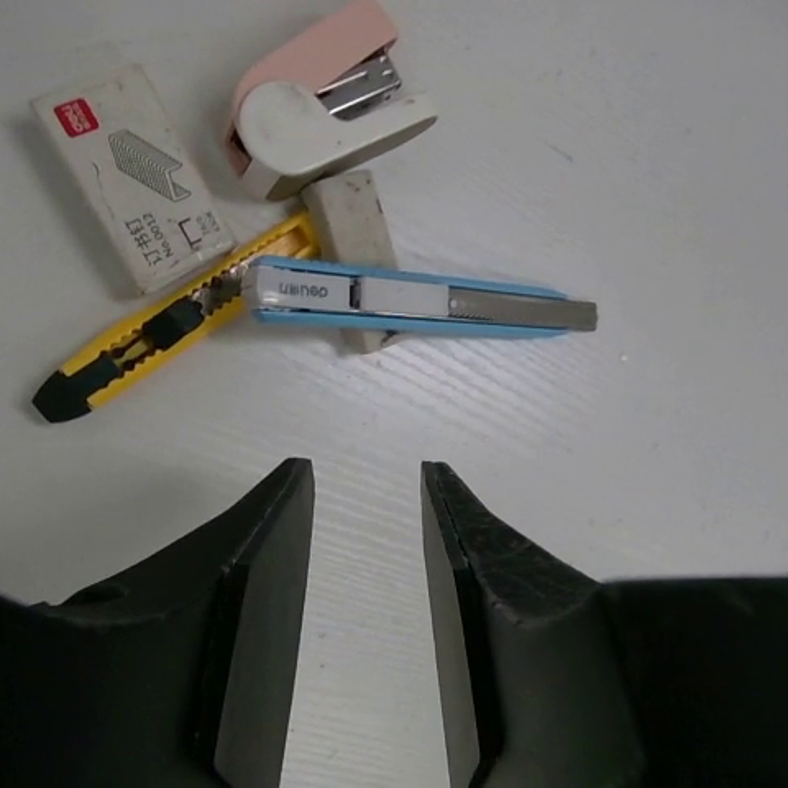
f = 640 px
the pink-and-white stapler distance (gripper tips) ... 0.103 m
